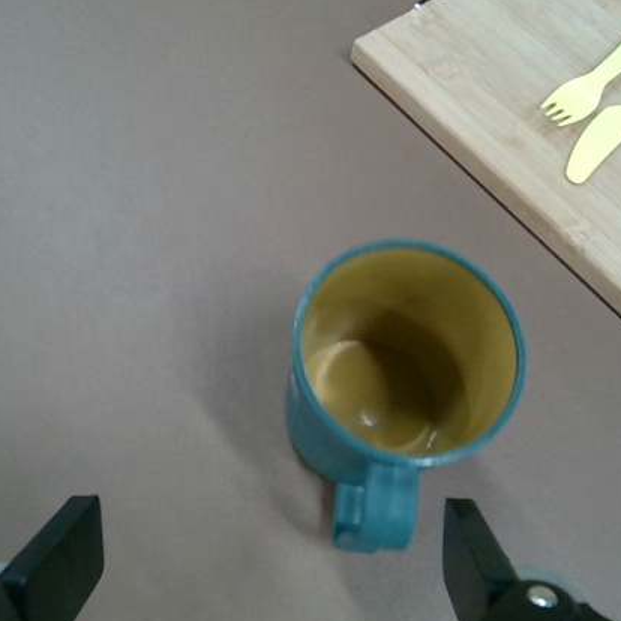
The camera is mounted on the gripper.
To push the cup away from the gripper, which side of it should your hand go on, right or left, as seen from the camera? Answer in JSON.
=> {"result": "left"}
If this photo were converted to a disparity image with closer points shown lighter, which would be darker, the cup or the handle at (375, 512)? Answer in JSON.
=> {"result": "the cup"}
If a sonar at the camera pinged, whose echo would come back first, the cup or the handle? Answer in JSON.
=> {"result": "the handle"}
If a banner gradually covered the image from the top down, which of the cup or the handle would be hidden first? Answer in JSON.
=> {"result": "the cup"}
